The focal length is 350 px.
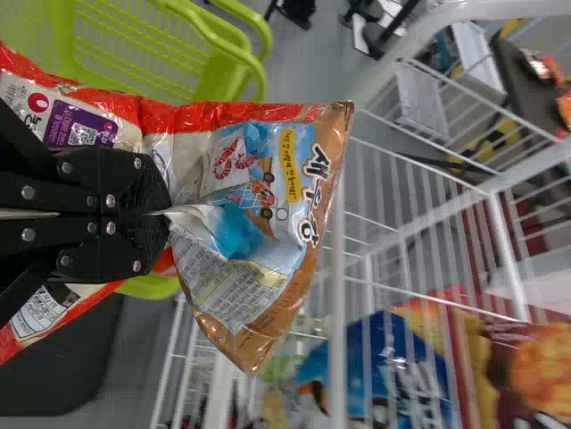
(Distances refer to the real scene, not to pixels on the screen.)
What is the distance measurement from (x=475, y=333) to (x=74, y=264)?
1.110 ft

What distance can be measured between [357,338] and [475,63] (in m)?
1.867

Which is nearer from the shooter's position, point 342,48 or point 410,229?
point 410,229

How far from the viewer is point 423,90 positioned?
2250mm

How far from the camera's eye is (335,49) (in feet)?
7.033

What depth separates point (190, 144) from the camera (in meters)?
0.191

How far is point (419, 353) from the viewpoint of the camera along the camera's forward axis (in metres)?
0.339

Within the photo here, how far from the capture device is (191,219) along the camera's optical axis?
6.42 inches

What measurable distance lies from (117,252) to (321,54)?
215.5 cm

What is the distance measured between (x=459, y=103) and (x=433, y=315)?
2.206 m

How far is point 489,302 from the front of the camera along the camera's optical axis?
0.394m

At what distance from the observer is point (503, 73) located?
4.173 ft

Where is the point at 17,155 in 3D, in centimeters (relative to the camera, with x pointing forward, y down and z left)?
(10.3, -1.7, 8.1)

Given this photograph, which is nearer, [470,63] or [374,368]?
[374,368]

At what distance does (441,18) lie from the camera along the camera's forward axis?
27.4cm

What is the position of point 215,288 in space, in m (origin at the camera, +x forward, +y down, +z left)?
(0.171, 0.037, 0.036)

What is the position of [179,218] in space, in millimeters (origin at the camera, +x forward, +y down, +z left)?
(162, 3, 51)

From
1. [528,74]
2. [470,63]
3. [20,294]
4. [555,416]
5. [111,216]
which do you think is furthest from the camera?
[470,63]

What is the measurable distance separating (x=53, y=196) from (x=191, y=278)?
0.258ft

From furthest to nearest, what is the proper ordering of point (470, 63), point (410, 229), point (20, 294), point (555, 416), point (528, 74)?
point (470, 63) → point (528, 74) → point (410, 229) → point (555, 416) → point (20, 294)

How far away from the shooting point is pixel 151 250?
0.524 ft

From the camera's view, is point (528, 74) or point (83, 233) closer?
point (83, 233)

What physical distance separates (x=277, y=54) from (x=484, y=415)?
189.8 cm
